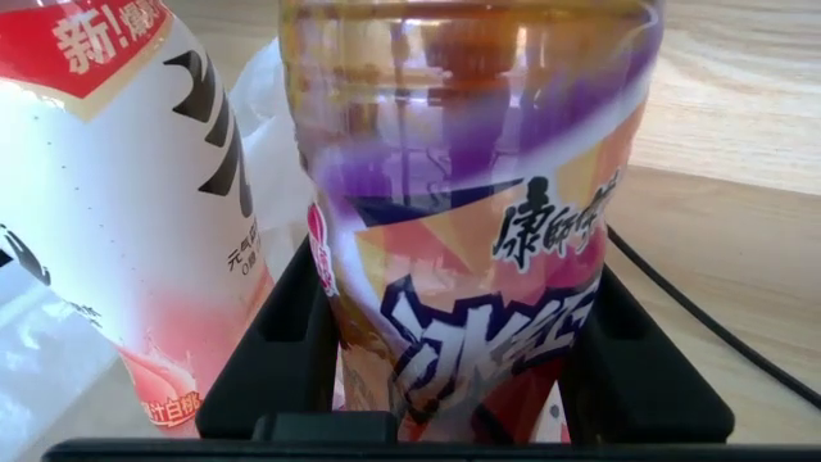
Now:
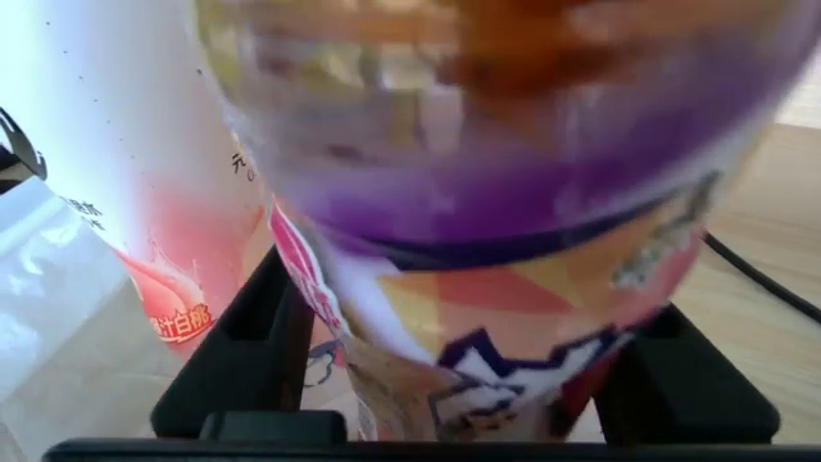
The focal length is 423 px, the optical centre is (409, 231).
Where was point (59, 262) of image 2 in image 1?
[57, 334]
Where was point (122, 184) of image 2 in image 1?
[122, 291]
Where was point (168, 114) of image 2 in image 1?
[168, 231]
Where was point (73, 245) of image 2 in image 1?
[70, 319]
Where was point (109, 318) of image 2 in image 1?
[103, 391]
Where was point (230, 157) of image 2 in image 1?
[226, 257]
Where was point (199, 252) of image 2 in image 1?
[193, 344]
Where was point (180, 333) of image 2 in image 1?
[170, 418]
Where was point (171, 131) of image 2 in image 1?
[170, 244]
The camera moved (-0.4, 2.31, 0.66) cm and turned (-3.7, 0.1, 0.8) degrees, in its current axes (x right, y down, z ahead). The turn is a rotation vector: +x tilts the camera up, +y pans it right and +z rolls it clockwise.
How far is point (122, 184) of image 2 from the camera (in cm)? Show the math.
In image 1: (122, 291)
Lens distortion: small
Corrected for the turn = (122, 291) rotated by (3.7, -0.1, -0.8) degrees = (124, 267)
Shift in y = 267 − 184 = 83 px
Pixels from centre = 267 − 231 = 36 px
Depth = (focal length × move down − pixels from centre × move ahead) / shift = (423 × 2.31 − 36 × 0.66) / 83 = (977.13 − 23.76) / 83 = 953.37 / 83 = 11.5 cm
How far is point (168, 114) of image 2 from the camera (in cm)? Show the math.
In image 1: (168, 231)
Lens distortion: small
Corrected for the turn = (168, 231) rotated by (3.7, -0.1, -0.8) degrees = (166, 207)
Shift in y = 207 − 114 = 93 px
Pixels from centre = 207 − 231 = -24 px
Depth = (focal length × move down − pixels from centre × move ahead) / shift = (423 × 2.31 − (-24) × 0.66) / 93 = (977.13 − (-15.84)) / 93 = 992.97 / 93 = 10.7 cm
